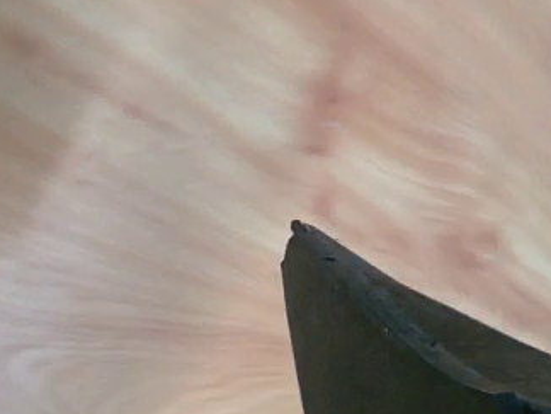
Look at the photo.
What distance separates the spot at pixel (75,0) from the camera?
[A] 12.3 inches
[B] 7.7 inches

B

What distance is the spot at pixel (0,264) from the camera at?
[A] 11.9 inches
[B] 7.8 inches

B

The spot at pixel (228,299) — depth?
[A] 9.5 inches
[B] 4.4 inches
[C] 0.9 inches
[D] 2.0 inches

A

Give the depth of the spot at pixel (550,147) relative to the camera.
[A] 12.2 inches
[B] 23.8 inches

A

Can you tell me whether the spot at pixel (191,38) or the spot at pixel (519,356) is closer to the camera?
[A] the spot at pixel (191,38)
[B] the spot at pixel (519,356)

B

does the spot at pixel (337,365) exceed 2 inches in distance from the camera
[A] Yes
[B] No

A

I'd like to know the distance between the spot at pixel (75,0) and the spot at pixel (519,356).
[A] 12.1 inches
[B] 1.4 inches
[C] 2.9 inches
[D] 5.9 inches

D

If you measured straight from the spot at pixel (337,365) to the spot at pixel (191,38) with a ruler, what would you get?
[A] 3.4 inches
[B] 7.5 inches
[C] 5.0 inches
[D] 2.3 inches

C

